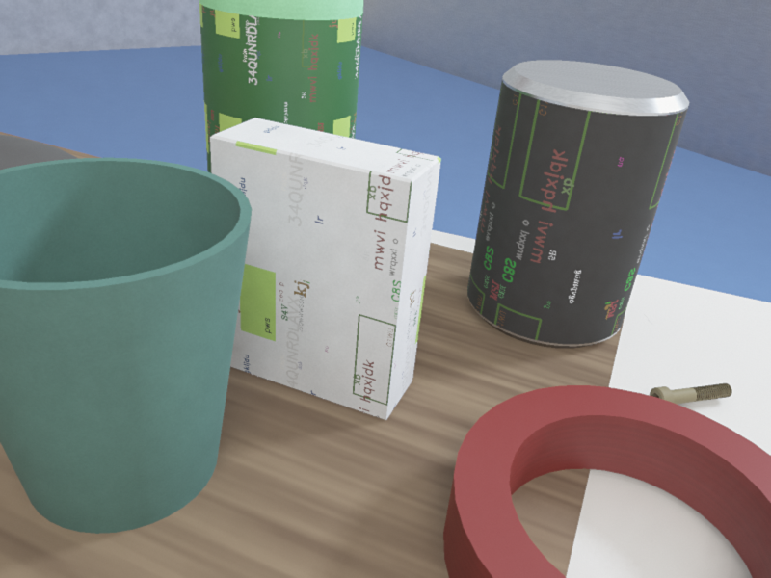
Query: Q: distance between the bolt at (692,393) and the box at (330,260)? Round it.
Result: roughly 16 centimeters
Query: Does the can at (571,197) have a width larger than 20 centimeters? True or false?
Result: false
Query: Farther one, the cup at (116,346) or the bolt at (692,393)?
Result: the bolt
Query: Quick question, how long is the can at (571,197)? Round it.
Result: roughly 12 centimeters
